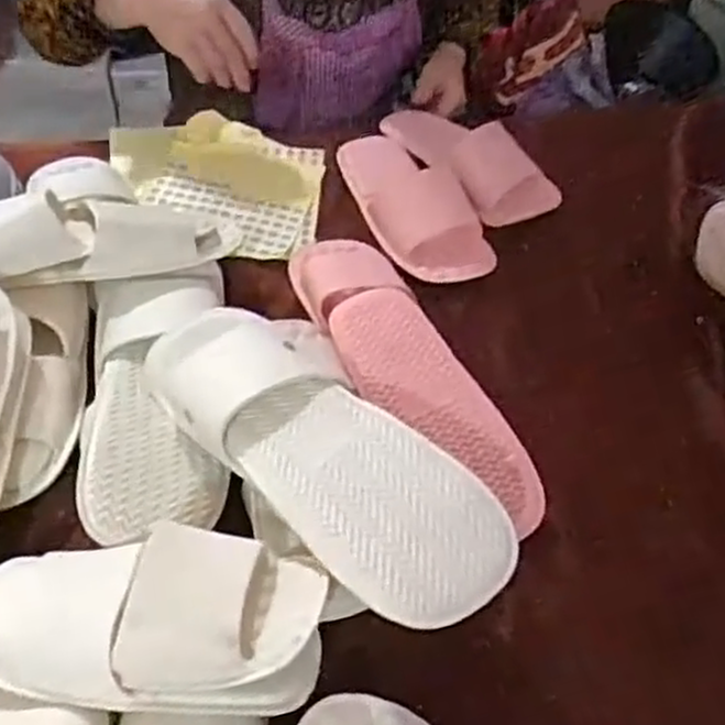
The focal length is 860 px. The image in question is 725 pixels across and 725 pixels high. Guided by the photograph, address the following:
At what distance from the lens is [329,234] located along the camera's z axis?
0.88 meters

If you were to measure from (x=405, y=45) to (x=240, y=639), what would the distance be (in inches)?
31.01

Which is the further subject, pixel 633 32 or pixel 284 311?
pixel 633 32

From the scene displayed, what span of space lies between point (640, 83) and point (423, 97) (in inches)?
25.08

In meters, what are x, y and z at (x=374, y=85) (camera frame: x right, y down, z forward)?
(0.015, -0.351, 1.073)

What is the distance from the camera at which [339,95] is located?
3.503 ft

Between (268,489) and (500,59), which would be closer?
(268,489)

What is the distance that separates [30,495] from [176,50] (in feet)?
1.59

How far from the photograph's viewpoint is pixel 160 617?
52.5 cm

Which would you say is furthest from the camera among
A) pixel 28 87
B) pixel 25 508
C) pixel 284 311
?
pixel 28 87

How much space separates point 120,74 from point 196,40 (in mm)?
1740

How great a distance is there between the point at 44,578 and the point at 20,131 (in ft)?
6.77

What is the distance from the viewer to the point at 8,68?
2251mm

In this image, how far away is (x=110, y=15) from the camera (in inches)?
34.82

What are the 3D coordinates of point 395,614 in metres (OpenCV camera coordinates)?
(0.021, 0.158, 0.544)

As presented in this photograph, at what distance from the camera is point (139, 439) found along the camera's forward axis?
648 millimetres

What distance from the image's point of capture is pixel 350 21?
102.3 cm

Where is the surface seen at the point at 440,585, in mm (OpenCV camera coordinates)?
(50, 142, 552)

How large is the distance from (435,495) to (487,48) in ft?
3.51

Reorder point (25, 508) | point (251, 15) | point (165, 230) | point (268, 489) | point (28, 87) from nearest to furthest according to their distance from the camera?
point (268, 489)
point (25, 508)
point (165, 230)
point (251, 15)
point (28, 87)

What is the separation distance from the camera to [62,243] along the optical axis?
0.71 meters

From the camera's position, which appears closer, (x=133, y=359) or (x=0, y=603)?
(x=0, y=603)

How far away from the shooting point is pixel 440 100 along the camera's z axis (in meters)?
1.00
